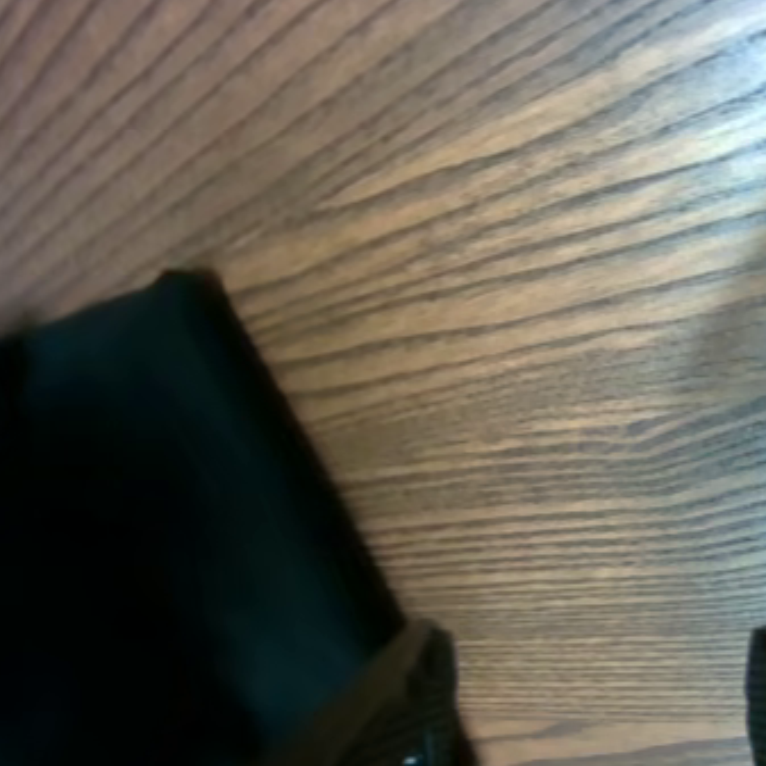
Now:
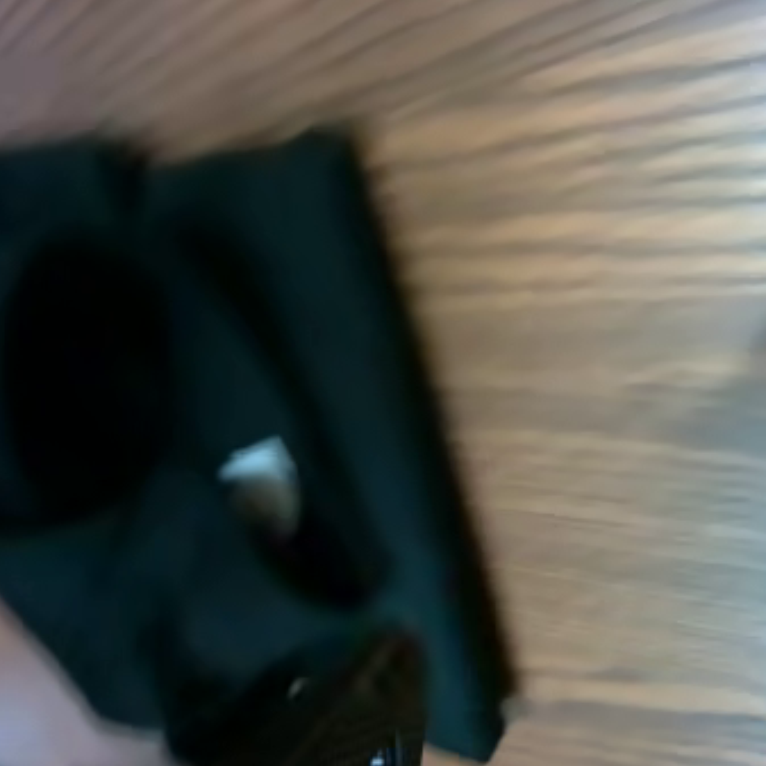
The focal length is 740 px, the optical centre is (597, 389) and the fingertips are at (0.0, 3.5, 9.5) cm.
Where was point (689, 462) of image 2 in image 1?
[566, 514]
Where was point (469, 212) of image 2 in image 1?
[319, 320]
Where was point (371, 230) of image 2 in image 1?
[239, 349]
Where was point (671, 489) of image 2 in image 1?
[557, 542]
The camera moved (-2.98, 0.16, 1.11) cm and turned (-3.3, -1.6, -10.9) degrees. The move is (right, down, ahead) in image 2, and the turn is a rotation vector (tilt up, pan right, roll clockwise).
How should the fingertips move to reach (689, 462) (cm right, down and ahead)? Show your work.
In image 1: (566, 514)
Lens distortion: small
Without the rotation = (566, 514) rotated by (3.3, 1.6, 10.9) degrees = (568, 465)
Parallax in x = 568 − 689 = -121 px
Pixels from centre = 568 − 597 = -29 px
Depth = (focal length × move right − pixels from centre × move ahead) / parallax = (740 × (-2.98) − (-29) × 1.11) / (-121) = (-2205.2 − (-32.19)) / (-121) = -2173.01 / (-121) = 18.0 cm
Right of the camera = (x − centre x) × depth / focal length = (689 − 597) × 18.0 / 740 = 2.2 cm
Down from the camera = (y − centre y) × depth / focal length = (462 − 389) × 18.0 / 740 = 1.8 cm
From the fingertips = (right, down, depth) − fingertips = (2.2, 1.8, 18.0) − (0.0, 3.5, 9.5) = (2.2, -1.7, 8.5) cm
Would closing now pinch that exact spot? no
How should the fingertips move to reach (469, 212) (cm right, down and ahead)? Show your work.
In image 1: (319, 320)
Lens distortion: small
Without the rotation = (319, 320) rotated by (3.3, 1.6, 10.9) degrees = (362, 228)
Parallax in x = 362 − 469 = -107 px
Pixels from centre = 362 − 597 = -235 px
Depth = (focal length × move right − pixels from centre × move ahead) / parallax = (740 × (-2.98) − (-235) × 1.11) / (-107) = (-2205.2 − (-260.85)) / (-107) = -1944.35 / (-107) = 18.2 cm
Right of the camera = (x − centre x) × depth / focal length = (469 − 597) × 18.2 / 740 = -3.1 cm
Down from the camera = (y − centre y) × depth / focal length = (212 − 389) × 18.2 / 740 = -4.4 cm
From the fingertips = (right, down, depth) − fingertips = (-3.1, -4.4, 18.2) − (0.0, 3.5, 9.5) = (-3.1, -7.9, 8.7) cm
Would closing now pinch that exact spot? no
